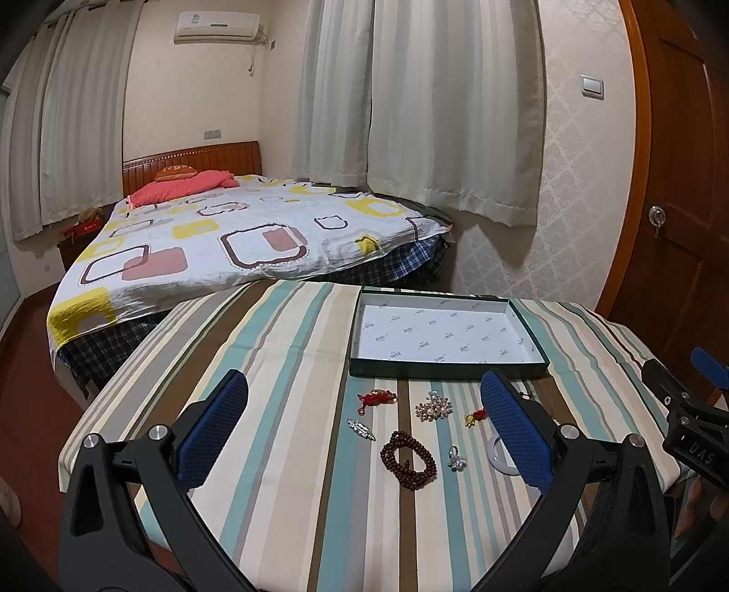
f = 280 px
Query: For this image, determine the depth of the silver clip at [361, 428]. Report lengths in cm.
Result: 32.3
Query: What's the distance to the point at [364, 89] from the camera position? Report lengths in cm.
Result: 119.3
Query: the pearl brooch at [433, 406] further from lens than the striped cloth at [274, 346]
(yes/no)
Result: no
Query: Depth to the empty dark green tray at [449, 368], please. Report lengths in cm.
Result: 38.8
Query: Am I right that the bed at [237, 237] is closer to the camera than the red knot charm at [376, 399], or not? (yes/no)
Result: no
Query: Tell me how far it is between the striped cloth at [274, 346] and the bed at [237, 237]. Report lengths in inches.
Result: 19.9
